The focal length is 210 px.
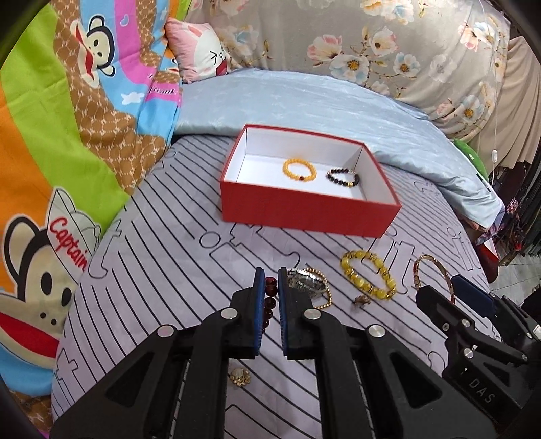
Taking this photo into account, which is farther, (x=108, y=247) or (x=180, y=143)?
(x=180, y=143)

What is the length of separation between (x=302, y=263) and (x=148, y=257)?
0.18 metres

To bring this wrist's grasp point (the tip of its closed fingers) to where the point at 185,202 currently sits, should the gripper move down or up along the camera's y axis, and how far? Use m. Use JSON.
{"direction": "up", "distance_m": 0.060}

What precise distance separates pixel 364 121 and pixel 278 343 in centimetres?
63.3

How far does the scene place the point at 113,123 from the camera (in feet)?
0.94

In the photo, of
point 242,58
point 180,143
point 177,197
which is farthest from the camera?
point 242,58

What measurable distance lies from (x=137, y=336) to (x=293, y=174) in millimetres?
322

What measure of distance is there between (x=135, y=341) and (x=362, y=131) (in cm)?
61.4

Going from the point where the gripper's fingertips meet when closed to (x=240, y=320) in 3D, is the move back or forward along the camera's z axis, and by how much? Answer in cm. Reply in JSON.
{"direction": "back", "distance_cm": 5.7}

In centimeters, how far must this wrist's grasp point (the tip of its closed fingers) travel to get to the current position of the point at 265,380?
11.2

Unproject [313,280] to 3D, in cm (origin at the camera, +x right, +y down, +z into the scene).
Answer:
(4.5, 6.4, 20.9)

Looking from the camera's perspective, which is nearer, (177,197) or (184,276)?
(184,276)

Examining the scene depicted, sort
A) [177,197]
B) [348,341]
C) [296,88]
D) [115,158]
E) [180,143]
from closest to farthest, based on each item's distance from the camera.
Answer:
[348,341] → [177,197] → [115,158] → [180,143] → [296,88]

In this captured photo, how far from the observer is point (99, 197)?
0.23 meters

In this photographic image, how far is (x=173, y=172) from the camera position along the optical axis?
32.7 centimetres

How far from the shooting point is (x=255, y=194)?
22.8 centimetres

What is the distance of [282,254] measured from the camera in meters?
0.24

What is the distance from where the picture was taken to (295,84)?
75.9cm

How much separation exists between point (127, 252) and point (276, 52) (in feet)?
3.71

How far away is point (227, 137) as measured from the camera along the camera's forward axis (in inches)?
16.74

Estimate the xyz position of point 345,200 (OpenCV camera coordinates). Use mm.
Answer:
(84, -21, 224)

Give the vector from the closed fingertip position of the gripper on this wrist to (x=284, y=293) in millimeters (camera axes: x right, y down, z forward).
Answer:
(6, -1, -40)

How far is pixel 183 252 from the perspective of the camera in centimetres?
22.7

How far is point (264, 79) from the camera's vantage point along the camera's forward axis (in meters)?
0.79

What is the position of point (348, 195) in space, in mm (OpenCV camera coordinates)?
(130, -40, 332)

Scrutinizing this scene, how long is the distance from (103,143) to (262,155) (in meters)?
0.31

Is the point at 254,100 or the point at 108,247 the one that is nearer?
the point at 108,247
